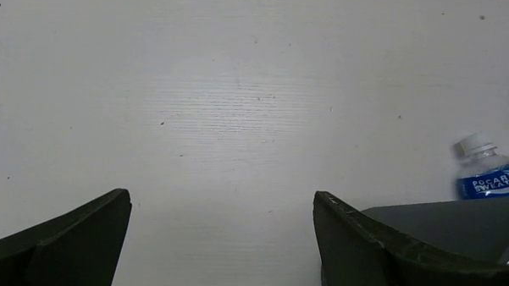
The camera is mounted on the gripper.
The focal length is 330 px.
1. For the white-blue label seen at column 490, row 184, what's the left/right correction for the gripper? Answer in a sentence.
Lining my fingers up with the white-blue label seen at column 490, row 184 takes a sideways move of 299 mm to the right.
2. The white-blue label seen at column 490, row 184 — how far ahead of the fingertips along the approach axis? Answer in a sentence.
In the pointing direction, the distance still to close between the jaws and the white-blue label seen at column 490, row 184 is 136 mm.
